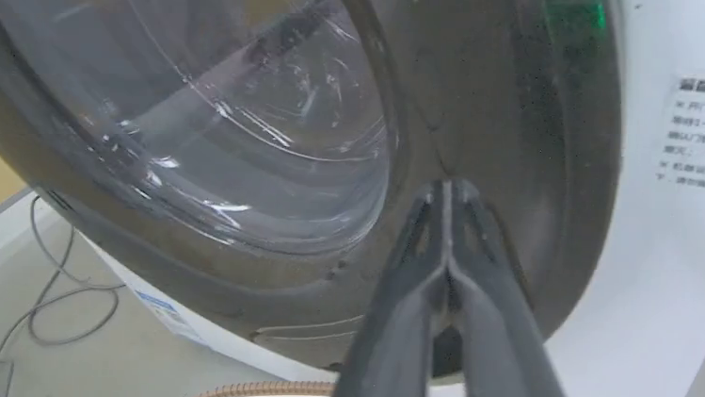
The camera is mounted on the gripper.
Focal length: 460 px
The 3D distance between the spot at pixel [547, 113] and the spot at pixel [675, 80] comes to 5.3 cm.
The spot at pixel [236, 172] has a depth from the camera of 38.0 cm.
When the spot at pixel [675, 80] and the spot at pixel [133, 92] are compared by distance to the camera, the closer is the spot at pixel [675, 80].
